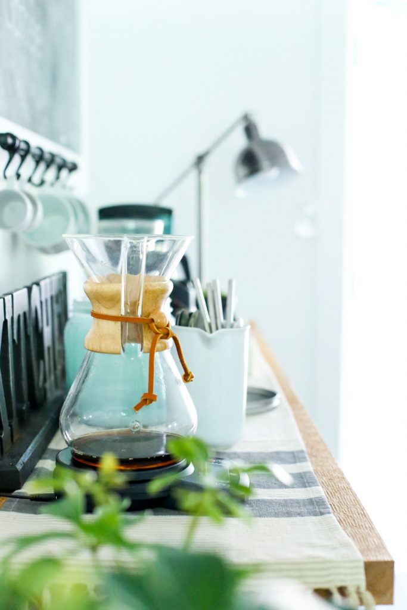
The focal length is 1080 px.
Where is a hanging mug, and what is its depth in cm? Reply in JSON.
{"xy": [52, 223], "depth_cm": 146.2}
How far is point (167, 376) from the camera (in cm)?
101.0
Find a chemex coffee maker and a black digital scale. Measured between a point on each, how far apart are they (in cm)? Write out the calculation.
Chemex coffee maker: pixel (131, 369), depth ≈ 100.2 cm
Black digital scale: pixel (164, 494), depth ≈ 95.7 cm
Difference across the image ≈ 11.4 cm
Depth difference = 100.2 − 95.7 = 4.5 cm
Straight-line distance = √(difference across the image² + depth difference²) = √(11.4² + 4.5²) = 12.3 cm
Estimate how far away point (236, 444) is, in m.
1.169
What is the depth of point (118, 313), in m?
0.987
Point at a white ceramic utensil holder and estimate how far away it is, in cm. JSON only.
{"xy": [218, 381], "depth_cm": 114.0}
